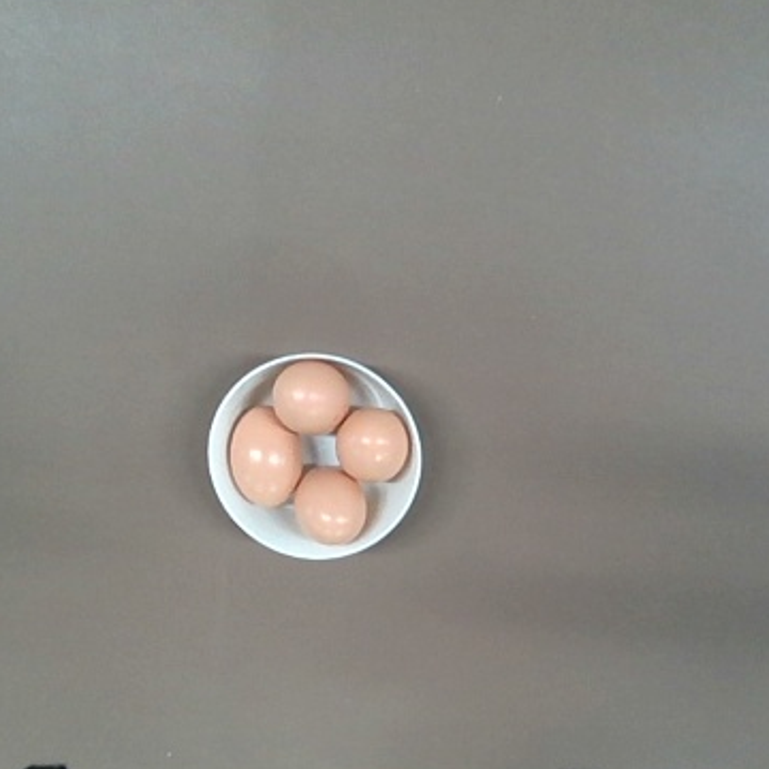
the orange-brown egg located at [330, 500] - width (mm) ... 40
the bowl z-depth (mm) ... 489
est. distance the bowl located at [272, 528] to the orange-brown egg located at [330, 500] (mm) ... 44
